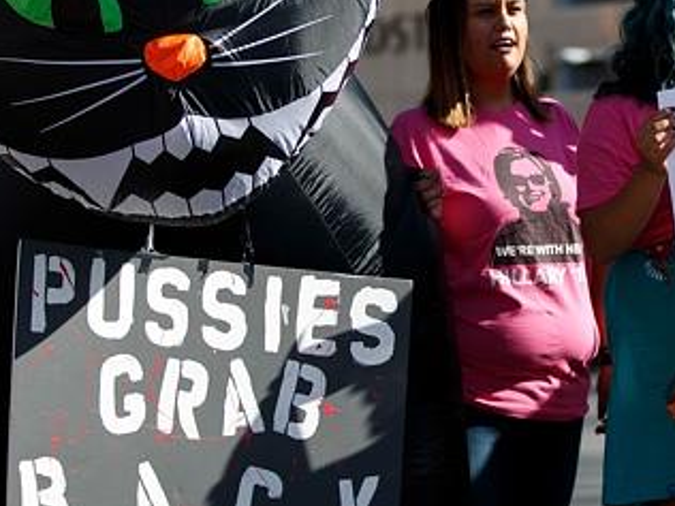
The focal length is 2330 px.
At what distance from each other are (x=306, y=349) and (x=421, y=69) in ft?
154

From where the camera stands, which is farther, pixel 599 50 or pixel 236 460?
pixel 599 50

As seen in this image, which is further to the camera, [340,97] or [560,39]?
[560,39]

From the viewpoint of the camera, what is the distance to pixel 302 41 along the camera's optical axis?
3922mm

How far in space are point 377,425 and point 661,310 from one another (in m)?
0.72

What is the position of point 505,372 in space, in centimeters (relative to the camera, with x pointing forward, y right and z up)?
(490, 35, -25)

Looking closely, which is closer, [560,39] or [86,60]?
[86,60]

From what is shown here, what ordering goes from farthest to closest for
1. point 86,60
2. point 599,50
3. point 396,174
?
point 599,50
point 396,174
point 86,60

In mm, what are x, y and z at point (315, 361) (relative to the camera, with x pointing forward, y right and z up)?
(4401, -42, -205)

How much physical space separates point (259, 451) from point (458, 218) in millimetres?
794

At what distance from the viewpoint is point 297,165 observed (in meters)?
4.24

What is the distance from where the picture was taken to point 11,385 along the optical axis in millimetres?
4221

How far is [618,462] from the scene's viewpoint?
4753 mm

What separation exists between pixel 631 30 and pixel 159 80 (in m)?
1.38

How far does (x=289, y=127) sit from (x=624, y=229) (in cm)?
100

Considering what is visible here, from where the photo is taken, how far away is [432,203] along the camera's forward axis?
15.4ft

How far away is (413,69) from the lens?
51581mm

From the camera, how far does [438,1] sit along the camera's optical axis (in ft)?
16.8

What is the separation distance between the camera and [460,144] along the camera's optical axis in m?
4.97

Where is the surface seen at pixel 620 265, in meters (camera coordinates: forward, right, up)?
(4.81, 0.59, -0.03)

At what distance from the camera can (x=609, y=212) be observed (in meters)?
4.70

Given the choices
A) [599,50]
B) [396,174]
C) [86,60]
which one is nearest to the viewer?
[86,60]

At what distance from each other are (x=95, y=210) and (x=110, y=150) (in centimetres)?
17
